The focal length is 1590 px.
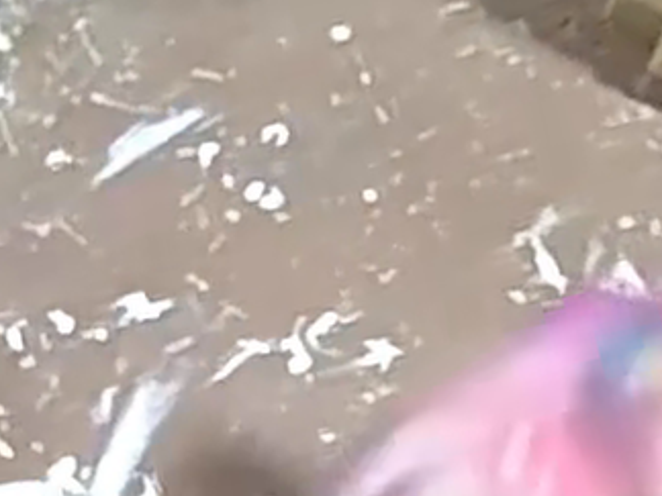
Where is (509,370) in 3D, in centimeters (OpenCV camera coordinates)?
(2.0, 1.4, 18.8)

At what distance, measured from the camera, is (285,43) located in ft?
1.570

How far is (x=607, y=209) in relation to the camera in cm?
47.5

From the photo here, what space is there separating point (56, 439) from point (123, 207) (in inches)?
2.79

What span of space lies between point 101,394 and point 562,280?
0.135m

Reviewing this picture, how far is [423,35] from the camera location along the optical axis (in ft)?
1.617

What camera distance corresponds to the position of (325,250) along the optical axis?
17.59 inches

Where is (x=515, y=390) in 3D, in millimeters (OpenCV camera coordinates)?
(20, 16, 185)

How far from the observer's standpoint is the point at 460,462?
0.167 metres

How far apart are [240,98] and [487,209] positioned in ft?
0.253

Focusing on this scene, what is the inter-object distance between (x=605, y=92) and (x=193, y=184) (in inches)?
5.24

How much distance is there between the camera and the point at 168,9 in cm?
47.4

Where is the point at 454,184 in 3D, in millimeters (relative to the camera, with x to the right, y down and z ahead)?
(35, -18, 469)

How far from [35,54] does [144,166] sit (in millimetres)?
49

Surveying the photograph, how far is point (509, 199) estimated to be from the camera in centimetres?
47.1

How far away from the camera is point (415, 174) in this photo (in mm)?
468

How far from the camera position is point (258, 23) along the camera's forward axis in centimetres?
47.9
